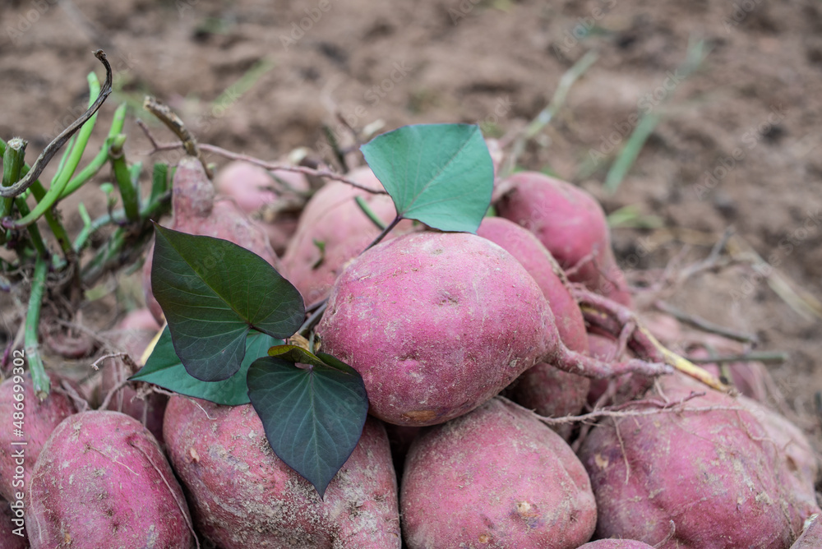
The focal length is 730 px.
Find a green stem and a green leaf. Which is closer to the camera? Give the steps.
Green stem: pixel (68, 166), depth: about 40.6 cm
Green leaf: pixel (219, 301), depth: about 34.3 cm
Compare the depths: 34.3 < 40.6
Answer: green leaf
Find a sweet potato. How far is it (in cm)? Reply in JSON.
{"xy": [443, 325], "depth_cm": 34.7}
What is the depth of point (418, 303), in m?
0.35
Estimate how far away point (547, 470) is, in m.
0.37
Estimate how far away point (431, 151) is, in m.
0.40
